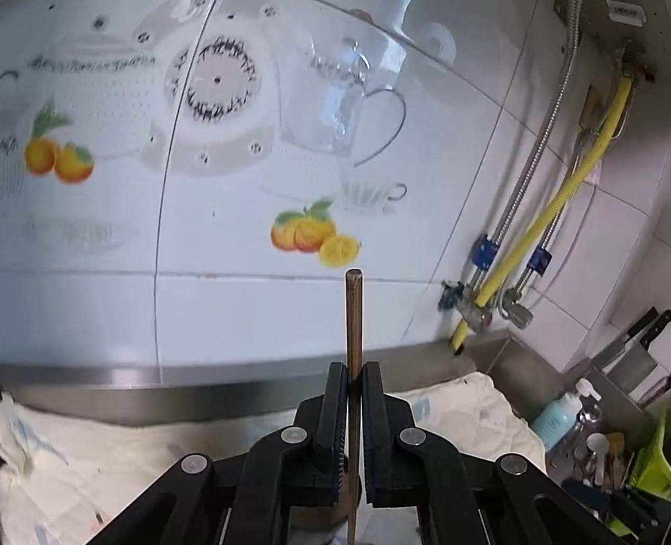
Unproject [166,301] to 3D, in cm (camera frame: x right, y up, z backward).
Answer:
(-15.6, -2.5, -27.2)

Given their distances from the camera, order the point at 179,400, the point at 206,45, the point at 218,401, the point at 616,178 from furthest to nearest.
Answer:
1. the point at 616,178
2. the point at 218,401
3. the point at 179,400
4. the point at 206,45

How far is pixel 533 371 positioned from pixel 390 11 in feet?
2.148

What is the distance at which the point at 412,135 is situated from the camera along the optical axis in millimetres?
299

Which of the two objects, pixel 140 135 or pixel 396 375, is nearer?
pixel 140 135

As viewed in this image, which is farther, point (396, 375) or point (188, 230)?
point (396, 375)

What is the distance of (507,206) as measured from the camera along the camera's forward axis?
0.372 meters

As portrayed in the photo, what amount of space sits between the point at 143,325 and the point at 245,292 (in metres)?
0.109

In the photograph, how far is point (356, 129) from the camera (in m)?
0.272

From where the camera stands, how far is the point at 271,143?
0.807 ft

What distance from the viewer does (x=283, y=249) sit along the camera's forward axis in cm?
30.4

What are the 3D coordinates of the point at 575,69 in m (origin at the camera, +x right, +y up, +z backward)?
(0.380, 0.339, -0.347)

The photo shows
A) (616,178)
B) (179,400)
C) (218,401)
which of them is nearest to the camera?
(179,400)

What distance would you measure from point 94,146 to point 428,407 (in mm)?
542

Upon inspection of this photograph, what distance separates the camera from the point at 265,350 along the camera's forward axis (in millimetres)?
357

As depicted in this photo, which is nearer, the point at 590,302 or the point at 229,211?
the point at 229,211

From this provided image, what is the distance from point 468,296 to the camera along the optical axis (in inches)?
16.84

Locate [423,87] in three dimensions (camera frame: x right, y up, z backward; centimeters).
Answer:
(8.2, 18.1, -27.4)

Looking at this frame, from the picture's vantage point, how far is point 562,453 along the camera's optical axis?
473 mm

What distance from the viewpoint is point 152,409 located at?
0.939 ft

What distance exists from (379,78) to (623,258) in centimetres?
53.4

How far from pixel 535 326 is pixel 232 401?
589 mm

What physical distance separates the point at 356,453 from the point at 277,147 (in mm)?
226
